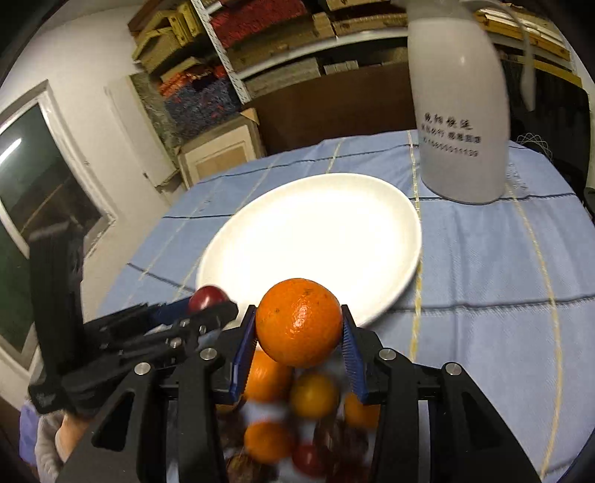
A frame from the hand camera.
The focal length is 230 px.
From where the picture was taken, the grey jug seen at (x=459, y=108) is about 16.2cm away.
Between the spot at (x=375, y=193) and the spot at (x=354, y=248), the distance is 8.2cm.
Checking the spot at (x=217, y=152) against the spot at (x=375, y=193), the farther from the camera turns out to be the spot at (x=217, y=152).
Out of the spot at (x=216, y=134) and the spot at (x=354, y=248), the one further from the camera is the spot at (x=216, y=134).
